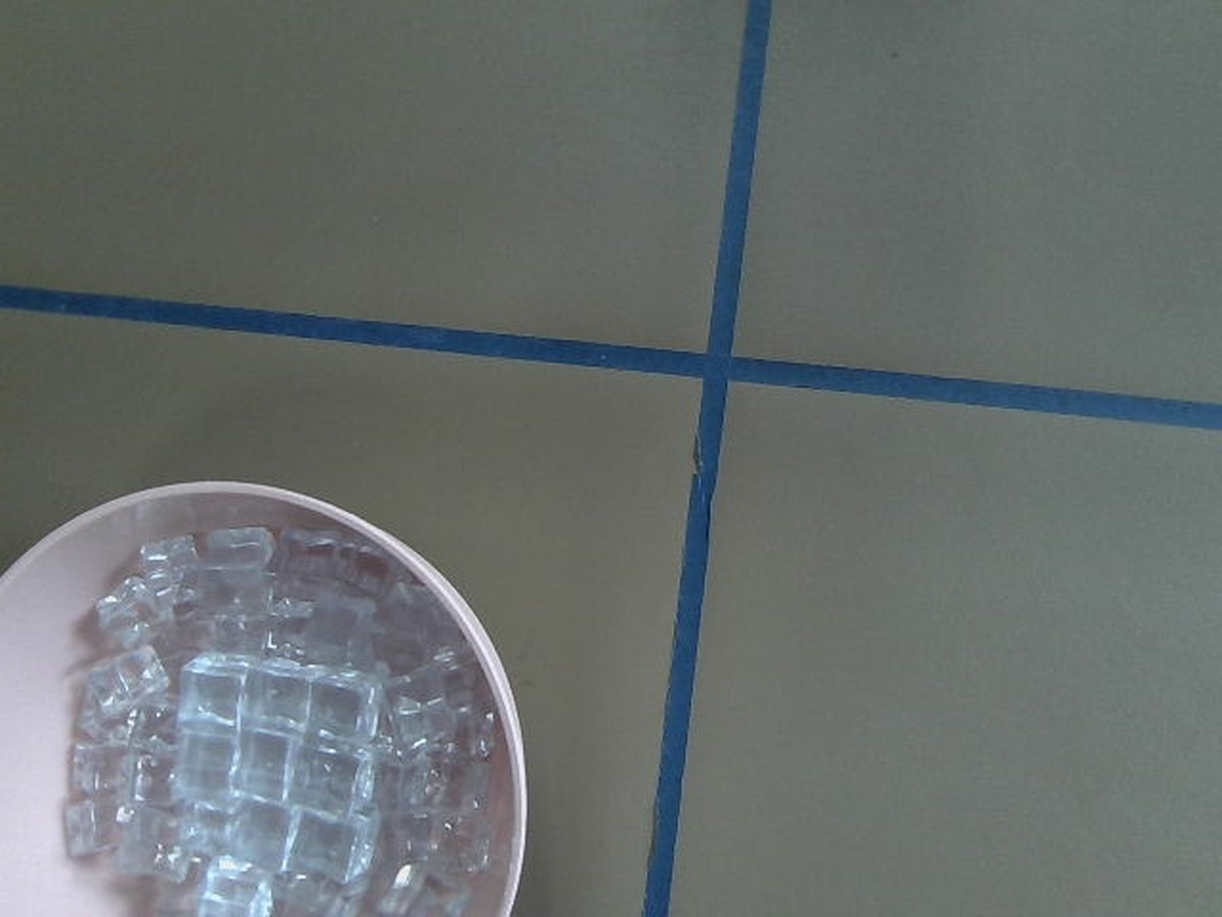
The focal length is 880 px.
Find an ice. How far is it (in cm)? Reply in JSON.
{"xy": [90, 820], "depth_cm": 33.1}
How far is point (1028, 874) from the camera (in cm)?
35.2
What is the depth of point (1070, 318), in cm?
35.5
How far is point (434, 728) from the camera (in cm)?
32.2
